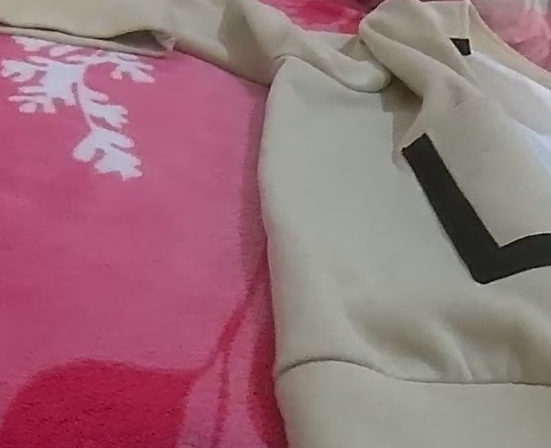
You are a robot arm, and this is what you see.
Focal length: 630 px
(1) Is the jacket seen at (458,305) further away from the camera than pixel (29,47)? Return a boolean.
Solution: false
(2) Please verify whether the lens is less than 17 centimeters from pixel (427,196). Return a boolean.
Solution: false
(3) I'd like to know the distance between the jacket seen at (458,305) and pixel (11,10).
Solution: ~255 millimeters
